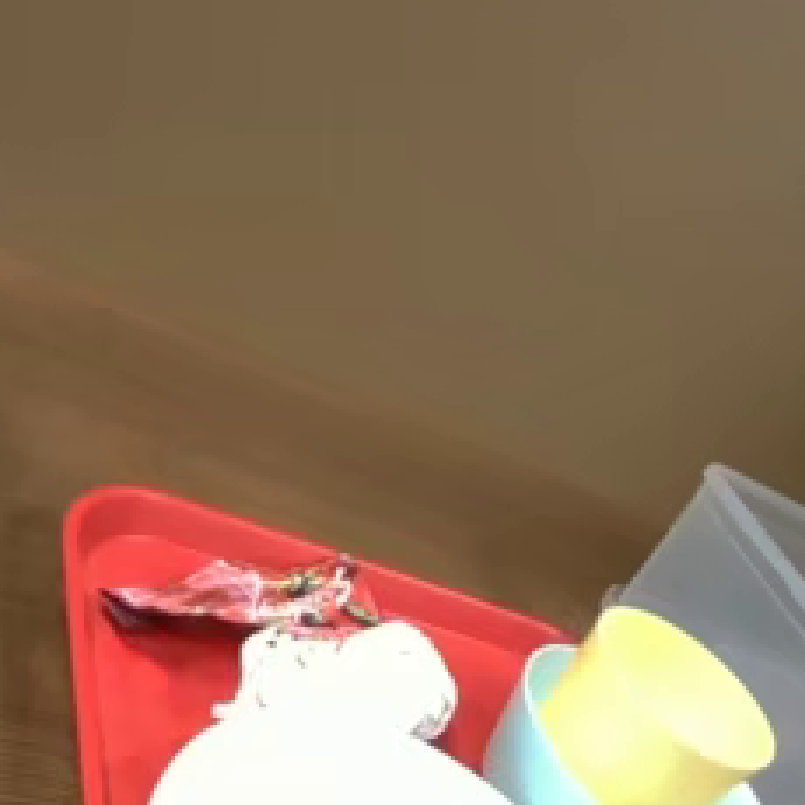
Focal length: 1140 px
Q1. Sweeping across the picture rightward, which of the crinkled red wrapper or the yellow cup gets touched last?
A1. The yellow cup

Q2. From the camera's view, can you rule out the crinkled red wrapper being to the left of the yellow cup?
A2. No

